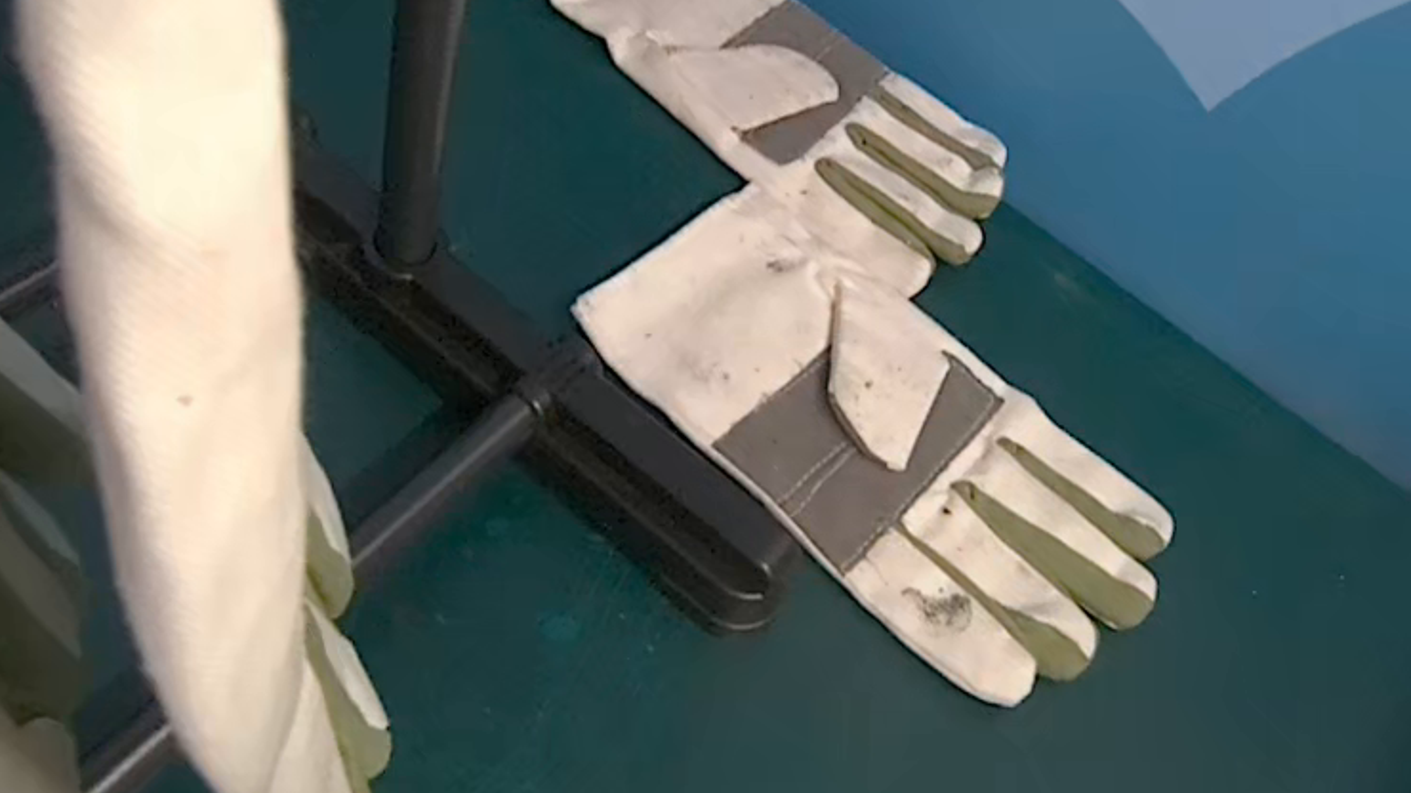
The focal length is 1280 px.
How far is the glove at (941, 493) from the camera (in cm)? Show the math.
True span ≈ 24.0 cm
Opposite edges: (664, 242), (1097, 633)
Apparent span = sqrt((1097 - 664)^2 + (633 - 242)^2) = 583 px
Depth = focal length * true span / apparent span = 1280 * 24.0 / 583 = 52.7 cm
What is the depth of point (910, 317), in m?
0.590
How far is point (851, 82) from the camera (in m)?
0.678
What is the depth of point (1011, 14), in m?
0.685
